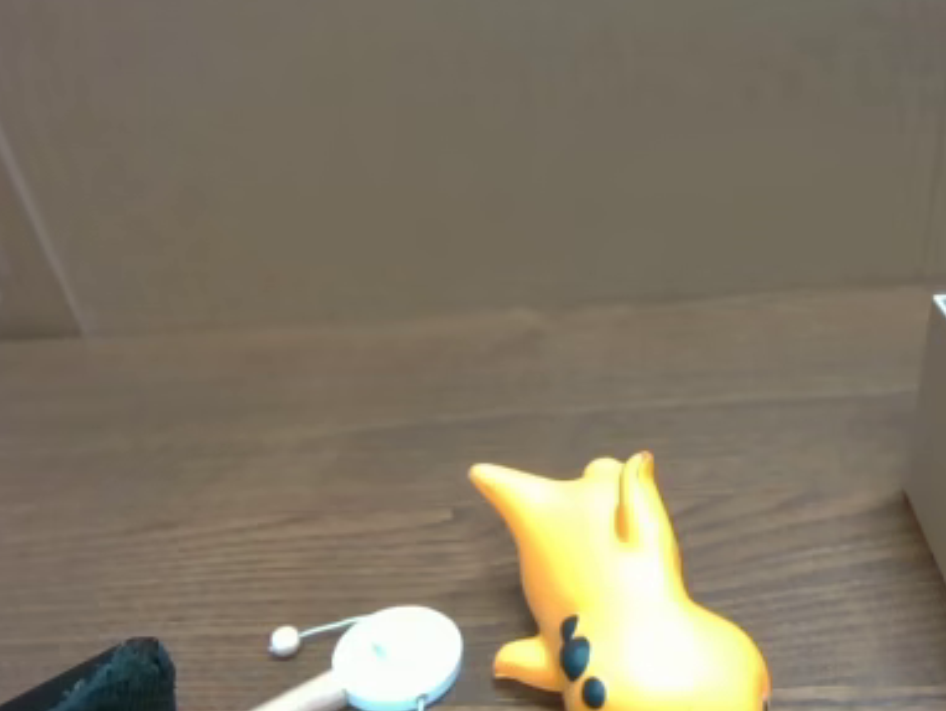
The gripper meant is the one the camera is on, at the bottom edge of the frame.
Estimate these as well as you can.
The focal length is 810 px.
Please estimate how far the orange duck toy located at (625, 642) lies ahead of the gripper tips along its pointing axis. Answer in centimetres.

~11.6 cm

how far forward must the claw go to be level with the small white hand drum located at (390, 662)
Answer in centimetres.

~16.2 cm

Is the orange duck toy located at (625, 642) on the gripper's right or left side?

Right

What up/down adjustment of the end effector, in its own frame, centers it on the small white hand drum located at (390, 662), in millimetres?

Down: 155 mm

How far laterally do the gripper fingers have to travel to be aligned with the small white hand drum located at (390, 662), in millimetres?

Left: 72 mm

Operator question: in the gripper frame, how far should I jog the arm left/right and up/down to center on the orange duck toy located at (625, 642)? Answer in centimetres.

Right: 1.5 cm, down: 10.2 cm

